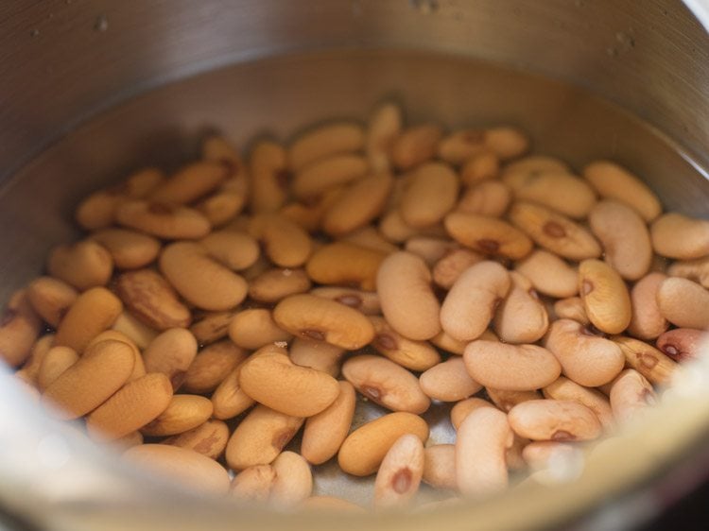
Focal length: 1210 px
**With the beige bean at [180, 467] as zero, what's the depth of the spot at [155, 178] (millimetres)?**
The spot at [155, 178] is 49 millimeters farther back.

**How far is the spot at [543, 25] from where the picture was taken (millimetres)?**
Estimated at 209 millimeters.

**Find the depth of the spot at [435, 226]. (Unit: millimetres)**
About 210 millimeters.

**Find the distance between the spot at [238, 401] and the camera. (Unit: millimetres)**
About 186 millimeters.

